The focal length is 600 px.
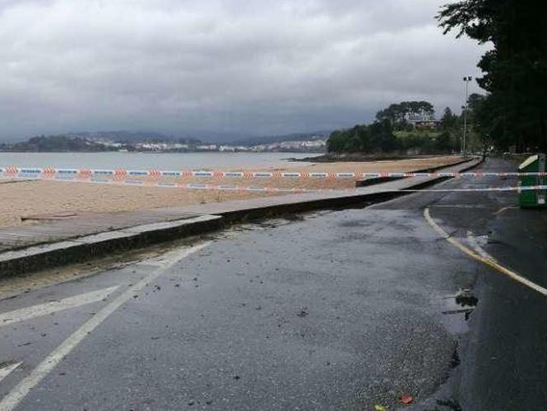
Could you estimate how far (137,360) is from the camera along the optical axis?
14.3ft

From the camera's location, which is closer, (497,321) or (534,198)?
(497,321)

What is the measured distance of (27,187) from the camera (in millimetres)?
36373

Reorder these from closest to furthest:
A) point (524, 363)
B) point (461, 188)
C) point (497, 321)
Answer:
1. point (524, 363)
2. point (497, 321)
3. point (461, 188)

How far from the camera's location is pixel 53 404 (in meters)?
3.59

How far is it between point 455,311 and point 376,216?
8874 millimetres

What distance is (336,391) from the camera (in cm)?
388

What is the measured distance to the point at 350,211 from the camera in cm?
1594

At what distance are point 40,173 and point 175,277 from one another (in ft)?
39.7

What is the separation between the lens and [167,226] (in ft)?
34.7

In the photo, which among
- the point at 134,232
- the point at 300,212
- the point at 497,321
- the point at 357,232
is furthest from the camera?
the point at 300,212

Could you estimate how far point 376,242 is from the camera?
10.3m

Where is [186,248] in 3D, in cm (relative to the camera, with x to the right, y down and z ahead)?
(-140, 69, 953)

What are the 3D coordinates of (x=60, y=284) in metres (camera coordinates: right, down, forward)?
(-2.47, 0.91, 6.85)

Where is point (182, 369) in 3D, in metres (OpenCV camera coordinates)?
(-0.64, 1.16, 4.19)

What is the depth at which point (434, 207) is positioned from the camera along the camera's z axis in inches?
676

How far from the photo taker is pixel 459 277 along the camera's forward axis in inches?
294

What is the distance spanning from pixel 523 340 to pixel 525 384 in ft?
3.22

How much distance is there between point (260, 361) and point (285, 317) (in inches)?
46.9

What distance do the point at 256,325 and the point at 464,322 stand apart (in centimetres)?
189

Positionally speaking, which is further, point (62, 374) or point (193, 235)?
point (193, 235)

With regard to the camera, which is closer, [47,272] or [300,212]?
[47,272]

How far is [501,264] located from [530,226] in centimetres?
496
